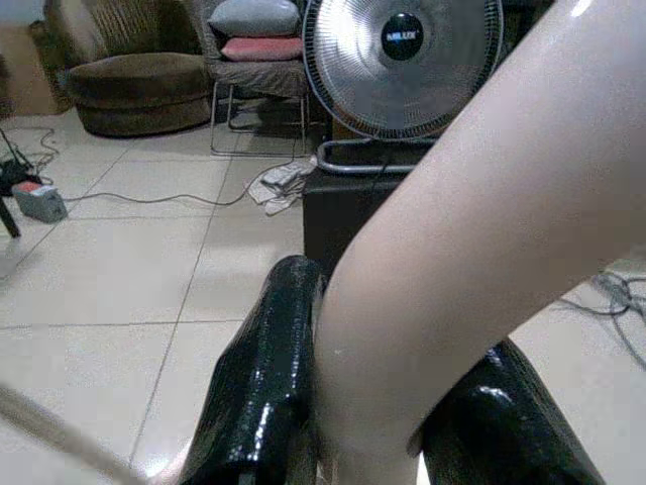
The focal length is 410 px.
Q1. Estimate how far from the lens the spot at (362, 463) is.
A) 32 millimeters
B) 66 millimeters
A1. B

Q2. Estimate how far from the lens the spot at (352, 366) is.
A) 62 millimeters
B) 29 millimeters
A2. A

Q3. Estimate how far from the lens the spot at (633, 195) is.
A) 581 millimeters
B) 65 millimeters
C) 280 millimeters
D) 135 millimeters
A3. B

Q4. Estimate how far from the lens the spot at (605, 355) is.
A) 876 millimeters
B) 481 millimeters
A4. A

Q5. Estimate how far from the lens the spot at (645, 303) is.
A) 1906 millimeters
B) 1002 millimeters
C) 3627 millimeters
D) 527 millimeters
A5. B

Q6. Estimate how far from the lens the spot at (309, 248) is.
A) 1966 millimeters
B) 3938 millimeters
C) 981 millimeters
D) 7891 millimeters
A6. C

